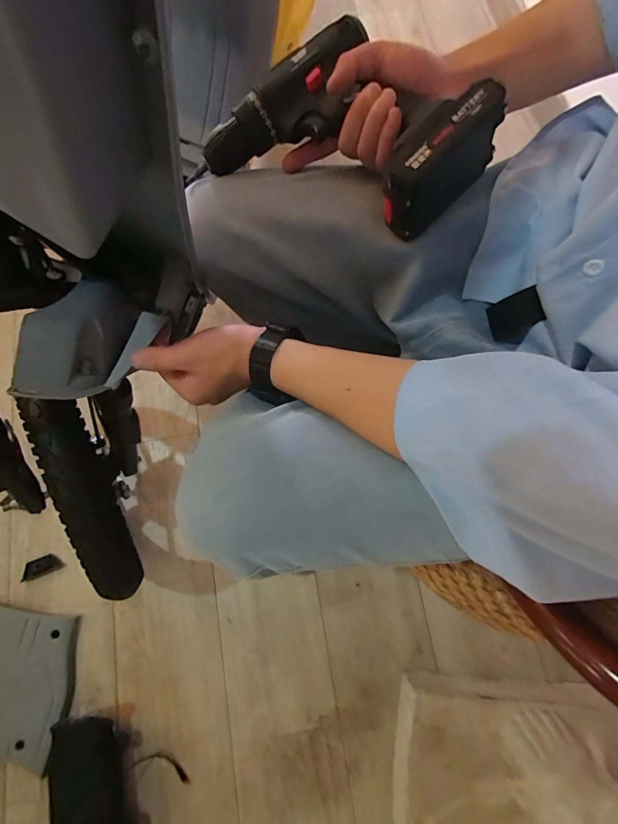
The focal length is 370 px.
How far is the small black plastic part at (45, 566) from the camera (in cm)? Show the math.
Edges: (20, 580), (63, 563)
Real size: about 9.2 cm
Apparent size = sqrt((63 - 20)^2 + (580 - 563)^2) = 46 px
Depth = focal length * real size / apparent size = 370 * 9.2 / 46 = 74.0 cm
